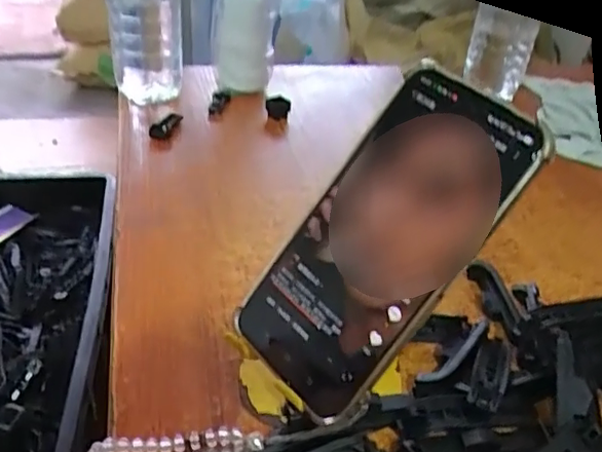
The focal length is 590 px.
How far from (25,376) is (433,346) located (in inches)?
22.52

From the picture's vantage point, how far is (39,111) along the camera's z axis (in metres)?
1.957

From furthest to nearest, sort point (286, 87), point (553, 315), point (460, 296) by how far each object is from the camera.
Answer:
point (286, 87) → point (460, 296) → point (553, 315)

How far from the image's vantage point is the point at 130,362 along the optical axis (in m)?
0.331

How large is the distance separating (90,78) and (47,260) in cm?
144.3

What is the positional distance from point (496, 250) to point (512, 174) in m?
0.214

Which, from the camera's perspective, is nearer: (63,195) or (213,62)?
(213,62)

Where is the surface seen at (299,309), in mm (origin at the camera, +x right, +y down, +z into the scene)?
(-1, 42, 295)

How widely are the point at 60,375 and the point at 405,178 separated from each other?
2.027 ft

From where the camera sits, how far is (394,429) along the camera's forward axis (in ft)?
1.031

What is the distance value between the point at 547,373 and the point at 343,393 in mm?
137

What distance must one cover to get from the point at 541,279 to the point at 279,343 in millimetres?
231

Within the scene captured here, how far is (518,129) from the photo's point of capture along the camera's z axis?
0.260 m

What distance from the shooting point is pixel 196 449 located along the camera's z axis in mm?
291

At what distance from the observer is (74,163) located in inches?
71.76

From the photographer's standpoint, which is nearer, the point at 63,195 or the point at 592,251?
the point at 592,251

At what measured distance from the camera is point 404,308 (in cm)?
26.8

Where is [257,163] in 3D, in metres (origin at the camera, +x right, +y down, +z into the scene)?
(-0.047, -0.067, 0.631)

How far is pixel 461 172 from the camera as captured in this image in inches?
10.59

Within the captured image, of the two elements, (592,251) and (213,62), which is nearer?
(592,251)

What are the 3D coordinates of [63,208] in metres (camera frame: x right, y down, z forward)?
(-0.410, -0.031, 1.013)

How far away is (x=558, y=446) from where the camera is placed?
0.288 metres

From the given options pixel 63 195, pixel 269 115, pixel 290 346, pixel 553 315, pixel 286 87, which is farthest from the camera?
pixel 63 195
